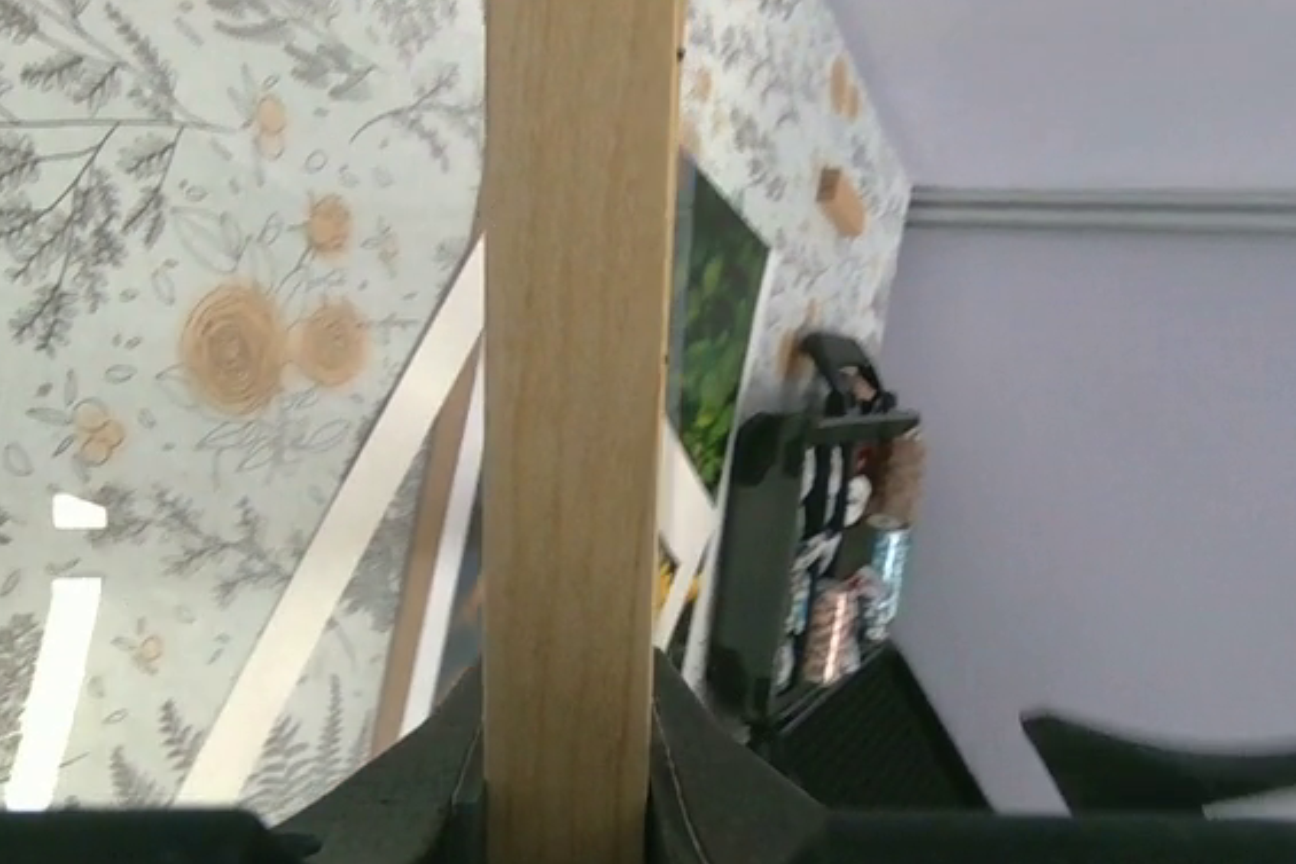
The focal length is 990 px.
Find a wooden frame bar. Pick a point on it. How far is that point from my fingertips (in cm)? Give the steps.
Where the fingertips would meet: at (577, 655), depth ≈ 14.9 cm
Wooden frame bar: at (583, 28), depth ≈ 7.8 cm
Forward = object depth - fingertip depth = 7.8 - 14.9 = -7.1 cm
Right of the fingertips ≈ 0.2 cm
Down from the fingertips ≈ -5.8 cm
Distance = sqrt(forward^2 + right^2 + down^2) = sqrt((-7.1)^2 + 0.2^2 + (-5.8)^2) = 9.2 cm
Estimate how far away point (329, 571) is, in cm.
35.1
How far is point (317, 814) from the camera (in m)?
0.08
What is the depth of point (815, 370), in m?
0.79
